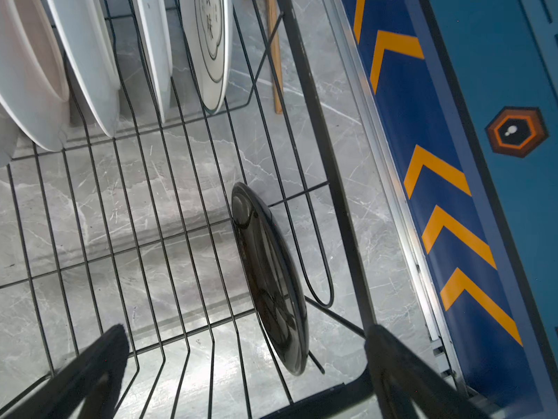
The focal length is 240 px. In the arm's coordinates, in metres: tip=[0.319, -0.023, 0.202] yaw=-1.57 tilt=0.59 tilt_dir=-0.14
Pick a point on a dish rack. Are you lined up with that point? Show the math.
Dish rack: pixel (240, 383)
Where the gripper would land: (233, 266)
Error right in the image ≈ 0.010 m
Error up in the image ≈ -0.125 m
Image right, in the arm's axes = (cos(yaw), sin(yaw)) = (cos(-1.57), sin(-1.57)) = (0.001, -1.000)
Image up, in the arm's axes = (-sin(yaw), cos(yaw)) = (1.000, 0.001)
Move = error right * image right + error up * image up = 0.010 * (0.001, -1.000) + (-0.125) * (1.000, 0.001) = (-0.125, -0.010) m
New position = tip + move = (0.319, -0.023) + (-0.125, -0.010) = (0.194, -0.033) m
Distance to move = sqrt((-0.125)^2 + (-0.010)^2) = 0.125 m
Lined up (within 0.02 m)? 0.125 >= 0.02, so no
